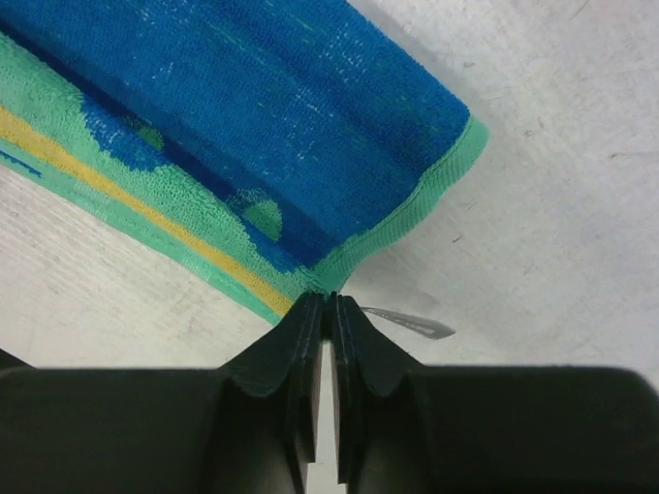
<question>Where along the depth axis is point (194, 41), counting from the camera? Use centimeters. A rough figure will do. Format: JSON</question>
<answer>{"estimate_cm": 13}</answer>
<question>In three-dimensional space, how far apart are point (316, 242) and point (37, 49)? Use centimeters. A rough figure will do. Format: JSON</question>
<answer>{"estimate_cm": 12}</answer>
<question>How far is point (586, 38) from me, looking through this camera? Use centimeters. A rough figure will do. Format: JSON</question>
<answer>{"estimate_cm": 14}</answer>
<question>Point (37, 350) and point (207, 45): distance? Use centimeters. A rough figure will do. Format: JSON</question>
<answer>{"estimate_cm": 20}</answer>
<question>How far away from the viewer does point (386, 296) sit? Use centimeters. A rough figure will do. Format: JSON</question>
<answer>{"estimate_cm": 20}</answer>
